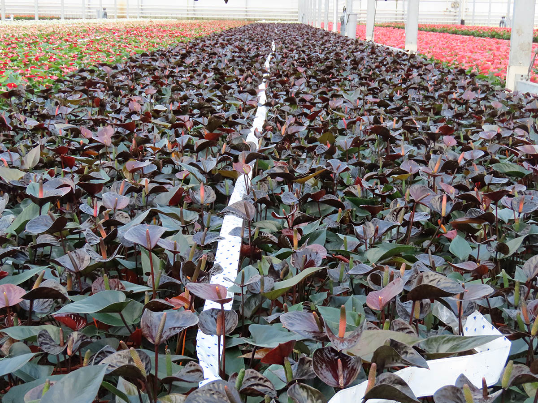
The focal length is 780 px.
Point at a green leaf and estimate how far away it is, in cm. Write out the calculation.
Position in the image: (453, 344)
Endpoints: (423, 348), (502, 336)
Span in the image = √((502 − 423)² + (348 − 336)²) = 80 px
Physical span ≈ 14.0 cm
Distance from the camera = focal length × physical span / span in the image = 780 × 14.0 / 80 = 136.5 cm
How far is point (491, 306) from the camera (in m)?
1.583
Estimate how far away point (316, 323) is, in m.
1.305
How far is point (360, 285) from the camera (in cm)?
172.9
